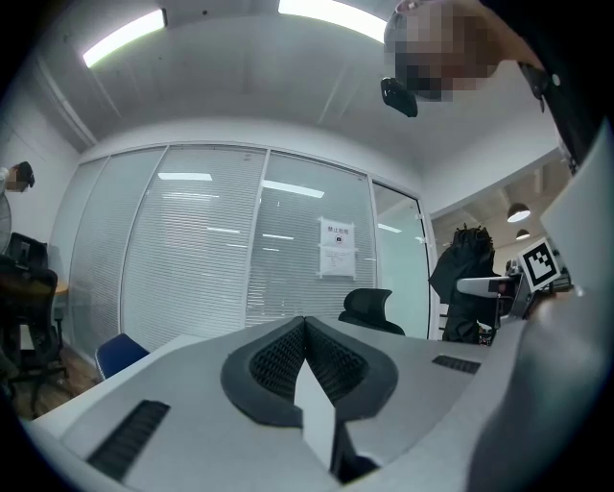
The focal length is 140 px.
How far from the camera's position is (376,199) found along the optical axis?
138.1 cm

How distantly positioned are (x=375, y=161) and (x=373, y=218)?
0.802 meters

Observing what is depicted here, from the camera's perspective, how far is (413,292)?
4.190ft

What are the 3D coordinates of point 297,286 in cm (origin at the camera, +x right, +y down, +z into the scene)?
(-3.4, 28.3, 97.8)

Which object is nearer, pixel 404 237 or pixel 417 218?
pixel 404 237

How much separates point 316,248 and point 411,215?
1359 millimetres

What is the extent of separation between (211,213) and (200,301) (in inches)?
24.28

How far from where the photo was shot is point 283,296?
94.1cm

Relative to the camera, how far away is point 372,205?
4.269 feet

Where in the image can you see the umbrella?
(467,259)

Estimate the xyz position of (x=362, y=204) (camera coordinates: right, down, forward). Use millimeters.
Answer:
(560, -395, 1282)

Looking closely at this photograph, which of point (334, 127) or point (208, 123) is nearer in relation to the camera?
point (208, 123)

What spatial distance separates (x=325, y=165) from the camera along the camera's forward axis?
1286 mm

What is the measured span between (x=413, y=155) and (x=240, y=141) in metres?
2.493

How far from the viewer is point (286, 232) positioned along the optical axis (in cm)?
104.5

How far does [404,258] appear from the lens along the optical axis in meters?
1.328

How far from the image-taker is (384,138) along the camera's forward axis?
164.9 centimetres

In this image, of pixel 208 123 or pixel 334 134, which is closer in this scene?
pixel 208 123
